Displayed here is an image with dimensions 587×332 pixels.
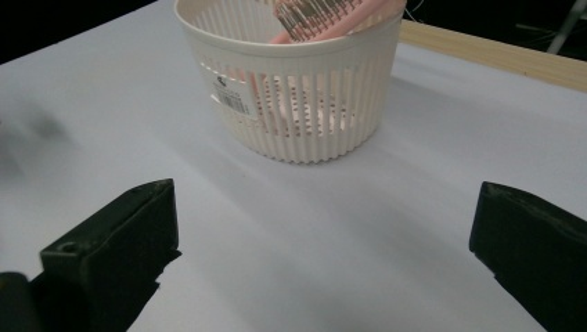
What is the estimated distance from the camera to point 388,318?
159 mm

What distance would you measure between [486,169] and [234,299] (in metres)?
0.191

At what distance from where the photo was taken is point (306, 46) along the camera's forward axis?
0.500 ft

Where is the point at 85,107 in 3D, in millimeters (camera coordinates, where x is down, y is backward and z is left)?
(-63, -319, 222)

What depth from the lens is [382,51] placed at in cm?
17.9

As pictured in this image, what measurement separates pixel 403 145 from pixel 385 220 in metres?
0.070

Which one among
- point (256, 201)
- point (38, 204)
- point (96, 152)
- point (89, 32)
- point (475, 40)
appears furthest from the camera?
point (89, 32)

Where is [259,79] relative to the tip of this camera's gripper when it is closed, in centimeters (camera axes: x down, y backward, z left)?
(-5.7, -6.3, 2.8)

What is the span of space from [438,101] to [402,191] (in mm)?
107

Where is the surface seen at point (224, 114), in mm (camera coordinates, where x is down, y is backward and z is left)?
(-39, -230, 52)

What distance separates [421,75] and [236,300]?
25.9 centimetres

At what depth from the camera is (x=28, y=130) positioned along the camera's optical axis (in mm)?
302

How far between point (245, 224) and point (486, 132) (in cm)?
19.9

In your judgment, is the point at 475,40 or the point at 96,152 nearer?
the point at 96,152

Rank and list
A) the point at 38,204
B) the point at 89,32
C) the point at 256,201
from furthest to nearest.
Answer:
1. the point at 89,32
2. the point at 38,204
3. the point at 256,201

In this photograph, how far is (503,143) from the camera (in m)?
0.227

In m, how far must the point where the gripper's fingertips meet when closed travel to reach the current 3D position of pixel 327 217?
0.095

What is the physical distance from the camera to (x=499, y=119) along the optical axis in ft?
0.798

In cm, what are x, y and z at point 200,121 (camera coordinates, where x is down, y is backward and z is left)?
(-4.2, -28.1, 8.7)

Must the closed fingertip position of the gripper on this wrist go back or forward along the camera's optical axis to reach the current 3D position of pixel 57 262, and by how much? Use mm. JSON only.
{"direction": "back", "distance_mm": 59}

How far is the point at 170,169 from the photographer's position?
9.66 inches

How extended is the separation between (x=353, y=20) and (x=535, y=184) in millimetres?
164

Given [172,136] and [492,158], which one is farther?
[172,136]

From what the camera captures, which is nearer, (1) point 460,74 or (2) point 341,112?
(2) point 341,112

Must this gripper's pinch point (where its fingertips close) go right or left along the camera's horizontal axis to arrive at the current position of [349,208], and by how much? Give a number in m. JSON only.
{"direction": "right", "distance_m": 0.030}

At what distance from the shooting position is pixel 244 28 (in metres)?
0.278

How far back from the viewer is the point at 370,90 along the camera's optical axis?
19.6cm
